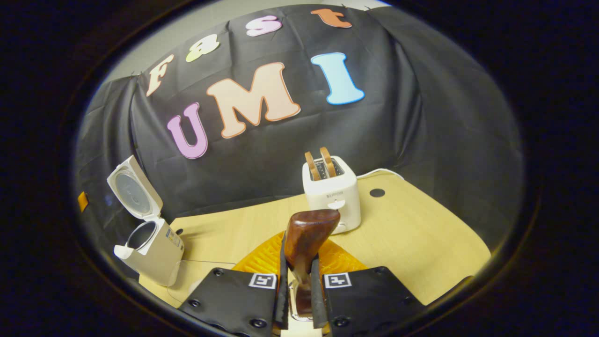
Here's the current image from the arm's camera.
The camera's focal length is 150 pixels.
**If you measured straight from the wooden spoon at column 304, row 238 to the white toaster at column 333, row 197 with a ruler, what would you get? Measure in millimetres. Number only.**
234

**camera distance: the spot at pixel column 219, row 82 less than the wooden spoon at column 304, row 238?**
no

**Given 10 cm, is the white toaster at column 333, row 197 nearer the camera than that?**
no

